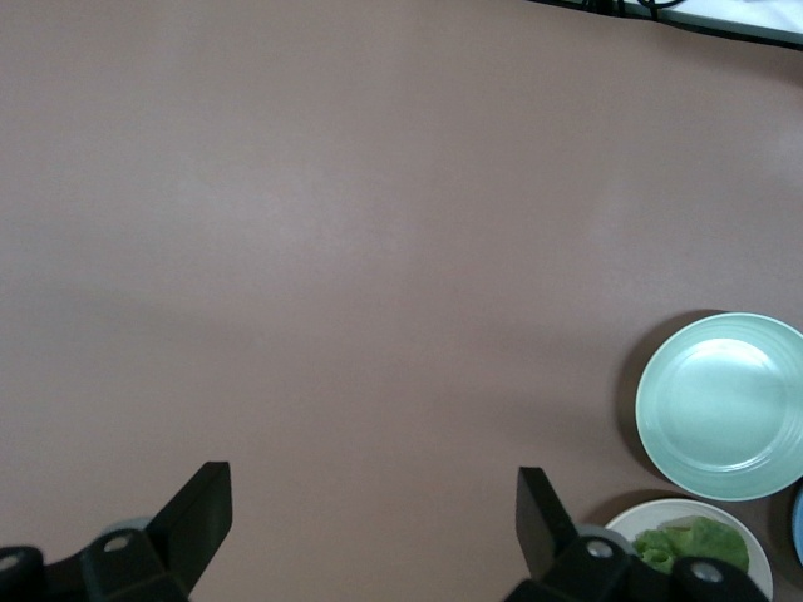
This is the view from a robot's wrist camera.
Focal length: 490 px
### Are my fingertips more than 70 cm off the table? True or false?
False

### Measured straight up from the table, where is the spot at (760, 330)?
1.8 cm

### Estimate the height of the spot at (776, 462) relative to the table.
1.9 cm

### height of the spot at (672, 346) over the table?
1.8 cm

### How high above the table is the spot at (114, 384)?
0.0 cm

